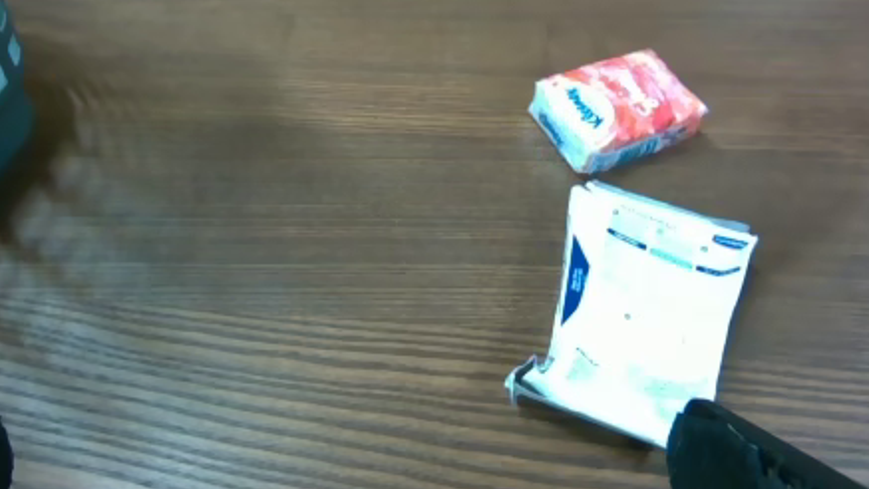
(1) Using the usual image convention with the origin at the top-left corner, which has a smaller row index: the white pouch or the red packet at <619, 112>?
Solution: the red packet
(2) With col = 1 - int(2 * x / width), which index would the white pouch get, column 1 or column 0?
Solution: column 0
